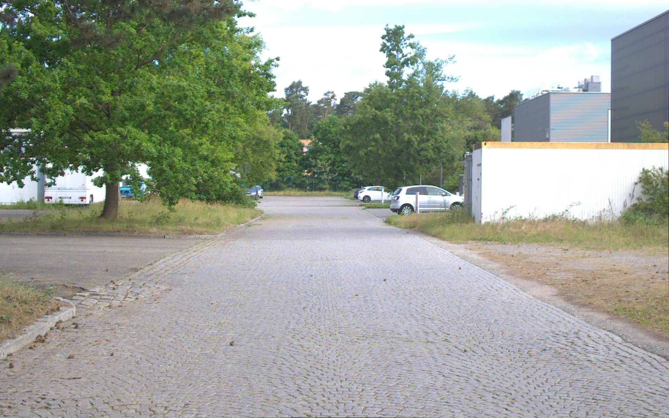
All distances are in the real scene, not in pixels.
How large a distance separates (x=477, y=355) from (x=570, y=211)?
25806mm

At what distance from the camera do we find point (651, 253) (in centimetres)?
2609

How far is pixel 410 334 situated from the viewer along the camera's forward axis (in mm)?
12105

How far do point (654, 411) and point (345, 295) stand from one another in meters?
8.29

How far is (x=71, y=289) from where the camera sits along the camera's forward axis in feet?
52.7

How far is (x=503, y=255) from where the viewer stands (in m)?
26.0

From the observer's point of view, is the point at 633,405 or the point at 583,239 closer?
the point at 633,405

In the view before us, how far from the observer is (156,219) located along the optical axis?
38094 mm

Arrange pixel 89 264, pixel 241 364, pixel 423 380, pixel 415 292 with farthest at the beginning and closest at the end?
pixel 89 264 > pixel 415 292 > pixel 241 364 > pixel 423 380

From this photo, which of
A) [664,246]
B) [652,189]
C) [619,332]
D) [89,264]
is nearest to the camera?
[619,332]

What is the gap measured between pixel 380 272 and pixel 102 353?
32.0ft

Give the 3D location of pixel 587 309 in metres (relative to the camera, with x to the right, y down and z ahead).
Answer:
(3.17, 1.29, 14.78)

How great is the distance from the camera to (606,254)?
26.1m

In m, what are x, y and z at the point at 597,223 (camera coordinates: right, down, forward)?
(7.59, 0.54, 34.12)

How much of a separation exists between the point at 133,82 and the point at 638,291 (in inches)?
860

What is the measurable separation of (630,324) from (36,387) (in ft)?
23.0

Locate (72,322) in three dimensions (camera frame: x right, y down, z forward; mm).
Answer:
(-2811, 1264, 12915)

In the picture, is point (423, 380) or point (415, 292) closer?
point (423, 380)

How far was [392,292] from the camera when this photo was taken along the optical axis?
16.8 m

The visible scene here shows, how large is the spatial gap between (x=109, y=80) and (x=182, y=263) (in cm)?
1248

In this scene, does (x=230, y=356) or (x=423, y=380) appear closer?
(x=423, y=380)

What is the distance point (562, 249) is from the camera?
27559 mm

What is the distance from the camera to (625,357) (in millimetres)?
10491
